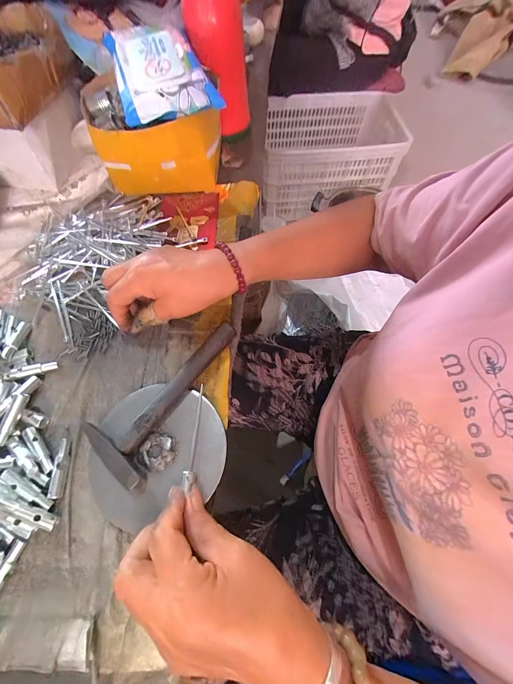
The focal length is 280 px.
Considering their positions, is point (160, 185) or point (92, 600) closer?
point (92, 600)

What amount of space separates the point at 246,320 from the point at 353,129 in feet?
4.026

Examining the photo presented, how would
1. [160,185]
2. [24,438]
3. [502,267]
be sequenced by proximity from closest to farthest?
[502,267] → [24,438] → [160,185]

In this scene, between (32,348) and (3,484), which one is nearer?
(3,484)

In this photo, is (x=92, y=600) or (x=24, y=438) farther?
(x=24, y=438)

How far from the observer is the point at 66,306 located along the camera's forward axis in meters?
0.339

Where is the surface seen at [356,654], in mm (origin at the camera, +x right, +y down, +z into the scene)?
(69, 213, 189)

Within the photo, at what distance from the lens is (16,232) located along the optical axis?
39.2 centimetres

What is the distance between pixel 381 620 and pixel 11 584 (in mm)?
383

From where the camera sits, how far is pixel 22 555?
0.781 ft

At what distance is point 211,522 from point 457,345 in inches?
9.48

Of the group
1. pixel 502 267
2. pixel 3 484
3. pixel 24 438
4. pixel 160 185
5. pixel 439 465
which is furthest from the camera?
pixel 160 185

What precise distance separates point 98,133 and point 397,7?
185.3 centimetres

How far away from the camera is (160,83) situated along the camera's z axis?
31.5cm

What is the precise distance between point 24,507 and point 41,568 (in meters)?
0.052

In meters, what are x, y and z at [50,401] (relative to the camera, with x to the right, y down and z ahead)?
(-0.219, 0.063, 0.294)

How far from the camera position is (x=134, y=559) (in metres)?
0.192

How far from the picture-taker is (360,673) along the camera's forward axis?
0.179m

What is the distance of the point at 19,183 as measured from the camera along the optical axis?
43.5 cm

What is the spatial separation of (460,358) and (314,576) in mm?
303

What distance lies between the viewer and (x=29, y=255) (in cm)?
36.8

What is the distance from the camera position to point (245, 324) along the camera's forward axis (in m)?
0.999

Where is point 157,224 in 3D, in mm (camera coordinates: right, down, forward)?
(-138, -166, 388)
